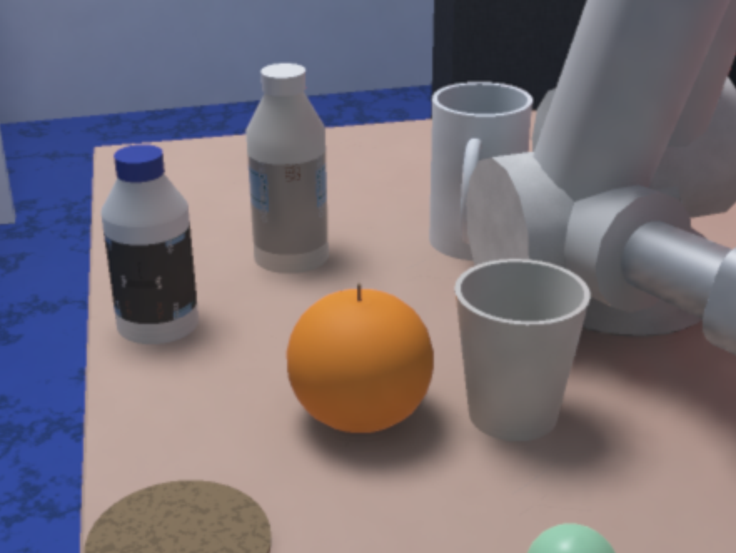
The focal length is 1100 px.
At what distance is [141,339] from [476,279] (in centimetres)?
22.8

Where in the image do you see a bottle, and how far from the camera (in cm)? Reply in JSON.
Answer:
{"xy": [149, 249], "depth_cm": 67.7}

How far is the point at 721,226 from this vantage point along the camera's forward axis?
2.808 ft

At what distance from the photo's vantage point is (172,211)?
2.228 ft

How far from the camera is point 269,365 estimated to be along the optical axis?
2.256 feet

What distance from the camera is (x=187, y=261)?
70.1 centimetres

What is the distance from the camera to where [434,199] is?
809 millimetres

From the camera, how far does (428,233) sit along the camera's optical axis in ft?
2.786

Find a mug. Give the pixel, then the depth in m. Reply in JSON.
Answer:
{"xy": [466, 149], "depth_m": 0.750}

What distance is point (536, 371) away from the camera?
58.9cm

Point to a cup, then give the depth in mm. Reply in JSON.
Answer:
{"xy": [518, 353], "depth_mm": 581}

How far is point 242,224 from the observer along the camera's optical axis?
2.836 feet

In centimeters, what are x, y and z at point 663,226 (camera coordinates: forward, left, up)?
(63.4, -16.8, 2.8)

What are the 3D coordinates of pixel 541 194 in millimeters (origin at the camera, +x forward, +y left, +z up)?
(657, -102, 48)
